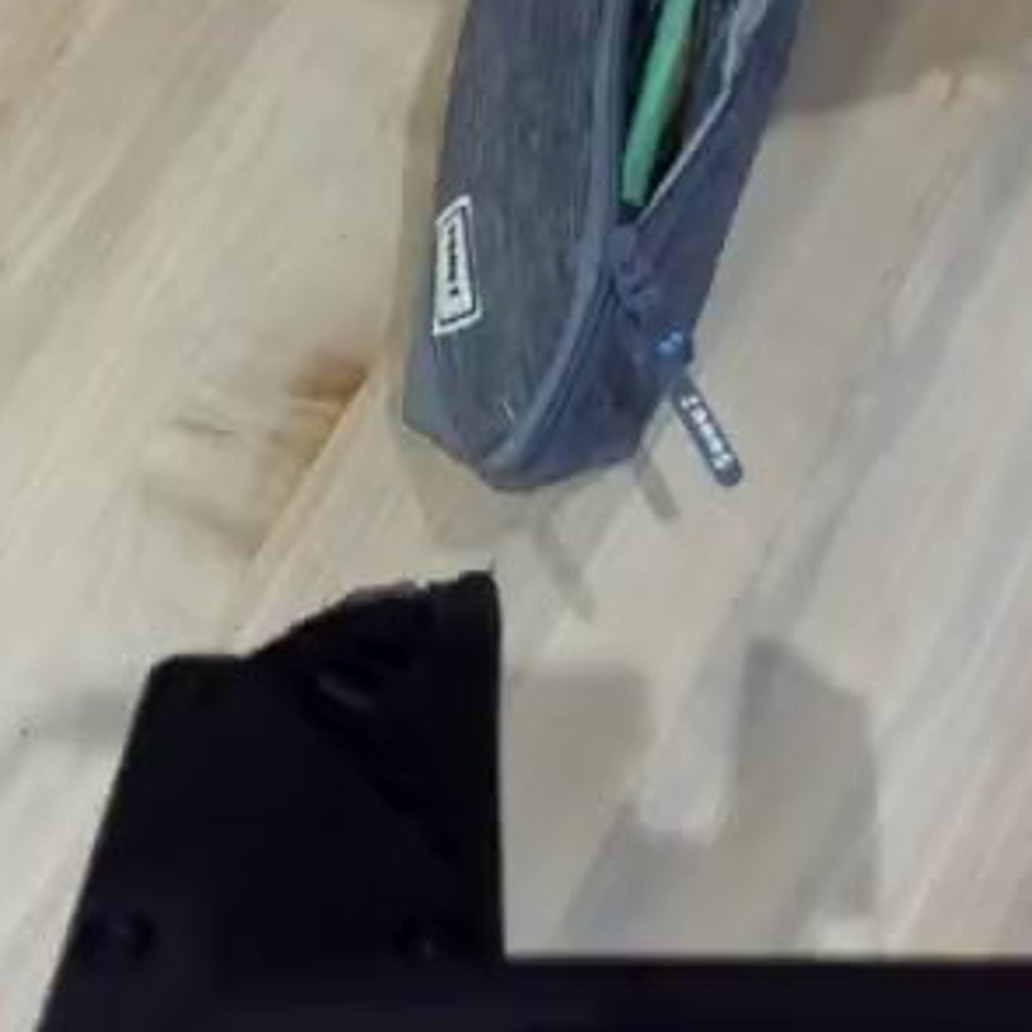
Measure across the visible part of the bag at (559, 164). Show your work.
Physical span ≈ 8.7 cm
Opposite edges: (444, 147), (738, 191)
Apparent span = √((738 − 444)² + (191 − 147)²) = 297 px
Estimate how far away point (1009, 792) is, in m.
0.404
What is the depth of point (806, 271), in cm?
43.0
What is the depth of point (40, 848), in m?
0.373
